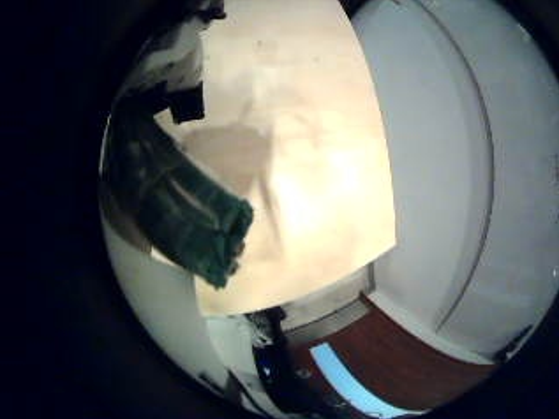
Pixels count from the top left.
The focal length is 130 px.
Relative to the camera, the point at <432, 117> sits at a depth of 18.1 cm.
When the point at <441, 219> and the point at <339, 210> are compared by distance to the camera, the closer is the point at <339, 210>.
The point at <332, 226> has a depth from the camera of 16.2 cm.
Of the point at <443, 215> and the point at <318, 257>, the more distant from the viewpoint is the point at <443, 215>.
